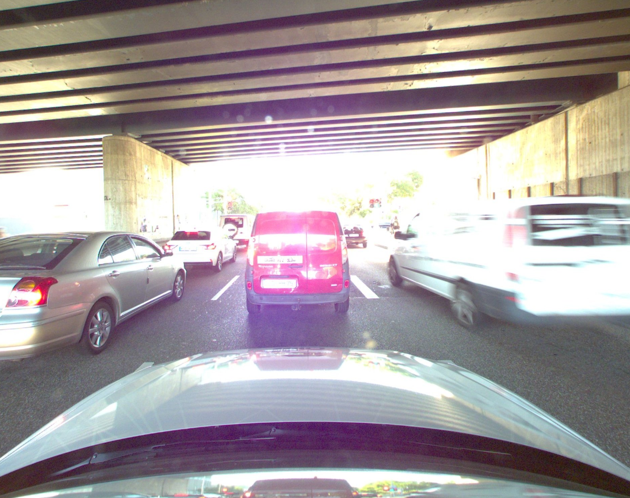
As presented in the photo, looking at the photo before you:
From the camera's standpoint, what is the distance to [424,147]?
18120mm

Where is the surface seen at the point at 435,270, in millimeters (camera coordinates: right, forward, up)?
(2045, 5845, -349)

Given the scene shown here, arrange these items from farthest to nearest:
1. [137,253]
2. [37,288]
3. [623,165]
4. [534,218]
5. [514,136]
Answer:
1. [514,136]
2. [623,165]
3. [137,253]
4. [534,218]
5. [37,288]

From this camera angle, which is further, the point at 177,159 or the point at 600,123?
the point at 177,159

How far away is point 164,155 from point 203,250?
25.9 feet

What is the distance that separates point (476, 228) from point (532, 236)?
0.94 m

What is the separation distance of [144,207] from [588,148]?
15.4 metres

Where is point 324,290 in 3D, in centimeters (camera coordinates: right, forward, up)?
(12, 528, -64)

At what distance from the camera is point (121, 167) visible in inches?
462

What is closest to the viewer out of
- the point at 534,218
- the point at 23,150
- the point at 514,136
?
the point at 534,218

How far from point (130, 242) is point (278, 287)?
96.6 inches

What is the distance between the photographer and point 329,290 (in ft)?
17.4

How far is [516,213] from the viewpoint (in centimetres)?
396

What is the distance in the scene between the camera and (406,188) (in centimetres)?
7086

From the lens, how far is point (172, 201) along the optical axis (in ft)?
52.9

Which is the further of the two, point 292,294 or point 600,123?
point 600,123

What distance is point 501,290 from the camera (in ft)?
13.5

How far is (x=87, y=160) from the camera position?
17686 millimetres

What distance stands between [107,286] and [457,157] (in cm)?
1765

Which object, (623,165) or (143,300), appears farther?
(623,165)

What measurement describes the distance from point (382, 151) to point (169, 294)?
15.2 m

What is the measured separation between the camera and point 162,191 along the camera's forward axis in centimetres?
1480

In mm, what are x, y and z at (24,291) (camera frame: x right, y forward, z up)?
(-2845, 3039, -410)
